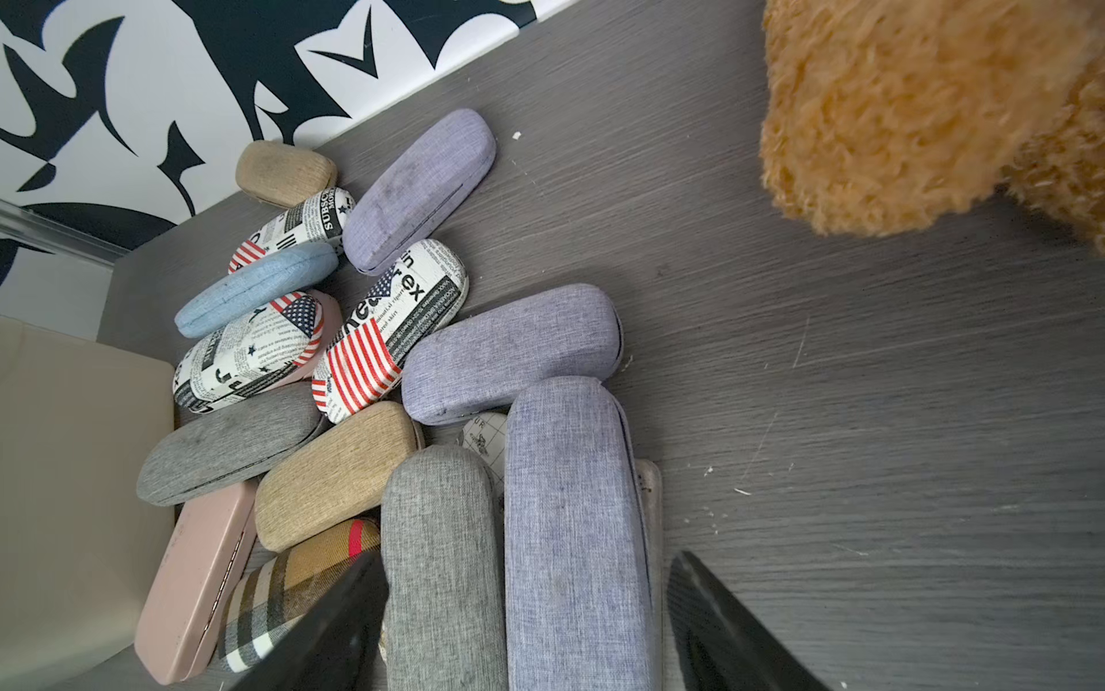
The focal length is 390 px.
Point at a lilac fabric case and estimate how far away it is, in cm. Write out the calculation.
Position in the image: (443, 166)
Endpoints: (350, 260), (486, 124)
Size in the image = √((486 − 350)² + (260 − 124)²) = 192 px
True size ≈ 15.3 cm
Depth = focal length × true size / size in the image = 390 × 15.3 / 192 = 31.1 cm
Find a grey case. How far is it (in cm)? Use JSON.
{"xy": [554, 334], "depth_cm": 22.9}
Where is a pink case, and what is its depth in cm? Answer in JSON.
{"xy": [213, 538], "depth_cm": 32.2}
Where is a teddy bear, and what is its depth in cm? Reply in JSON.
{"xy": [934, 102], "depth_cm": 8.6}
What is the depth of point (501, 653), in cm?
18.5
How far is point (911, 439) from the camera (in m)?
0.180
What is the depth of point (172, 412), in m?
0.401
